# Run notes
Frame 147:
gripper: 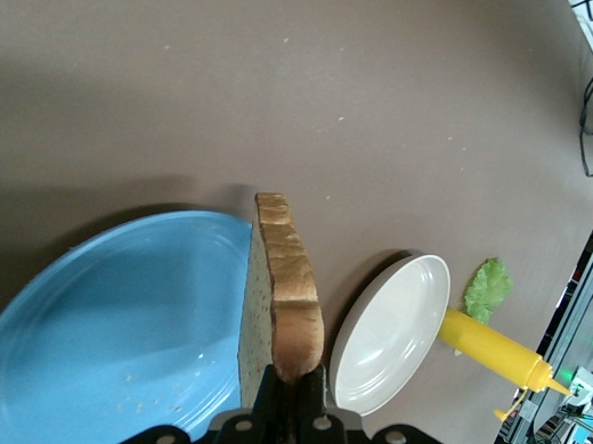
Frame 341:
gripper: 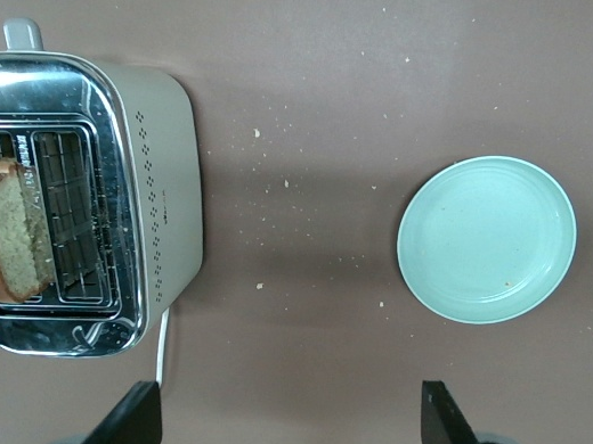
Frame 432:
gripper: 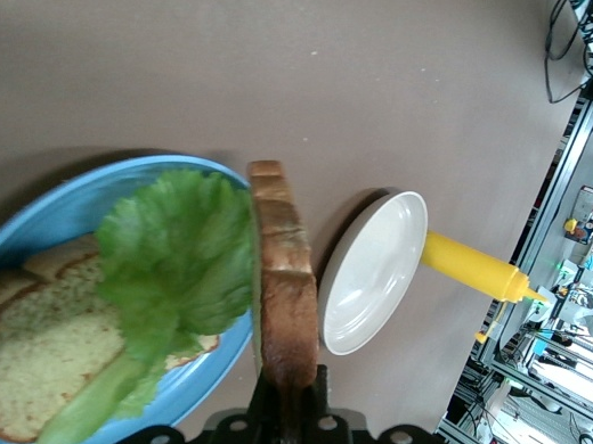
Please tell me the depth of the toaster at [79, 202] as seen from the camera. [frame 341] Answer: 38.5cm.
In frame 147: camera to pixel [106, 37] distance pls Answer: 21.4cm.
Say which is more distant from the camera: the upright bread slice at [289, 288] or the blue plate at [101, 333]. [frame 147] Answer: The blue plate.
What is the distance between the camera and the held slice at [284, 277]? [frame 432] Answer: 14.6cm.
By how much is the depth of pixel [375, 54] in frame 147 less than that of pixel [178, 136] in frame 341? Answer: 9.8cm.
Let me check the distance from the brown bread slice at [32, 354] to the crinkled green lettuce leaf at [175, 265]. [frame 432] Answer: 8.2cm.
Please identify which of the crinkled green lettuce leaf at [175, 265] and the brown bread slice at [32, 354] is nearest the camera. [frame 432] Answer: The brown bread slice.
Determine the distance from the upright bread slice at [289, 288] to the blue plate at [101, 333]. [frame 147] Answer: 16.0cm.
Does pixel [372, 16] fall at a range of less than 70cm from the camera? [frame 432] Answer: Yes.
